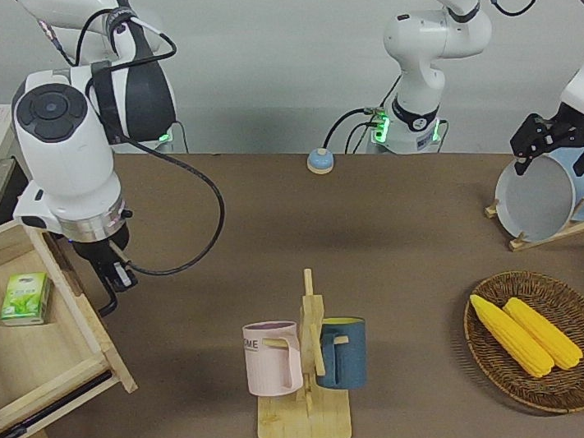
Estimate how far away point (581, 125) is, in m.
0.654
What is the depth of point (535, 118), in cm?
68.9
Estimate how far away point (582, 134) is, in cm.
69.3
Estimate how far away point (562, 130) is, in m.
0.687
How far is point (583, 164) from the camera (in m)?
0.756
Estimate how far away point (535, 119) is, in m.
0.688
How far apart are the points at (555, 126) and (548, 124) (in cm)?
1.0
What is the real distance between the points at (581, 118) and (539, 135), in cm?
5.5
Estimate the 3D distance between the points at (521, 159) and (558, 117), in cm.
8.0
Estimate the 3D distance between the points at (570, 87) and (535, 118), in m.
0.099
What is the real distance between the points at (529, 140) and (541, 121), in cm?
3.0
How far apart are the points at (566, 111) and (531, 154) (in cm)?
7.7
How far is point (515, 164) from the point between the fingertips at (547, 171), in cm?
5.6
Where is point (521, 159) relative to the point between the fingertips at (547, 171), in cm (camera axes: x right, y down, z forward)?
-5.6, -1.2, -3.2
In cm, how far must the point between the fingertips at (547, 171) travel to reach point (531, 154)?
7.2
